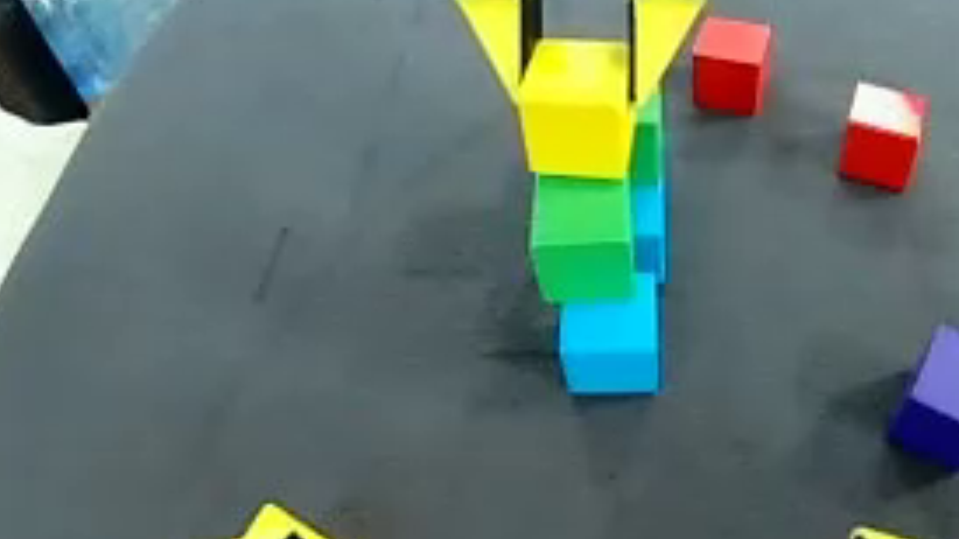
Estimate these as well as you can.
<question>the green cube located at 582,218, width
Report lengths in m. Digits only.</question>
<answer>0.030</answer>
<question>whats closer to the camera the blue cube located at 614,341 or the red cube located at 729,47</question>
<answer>blue cube</answer>
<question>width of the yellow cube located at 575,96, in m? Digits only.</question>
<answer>0.031</answer>
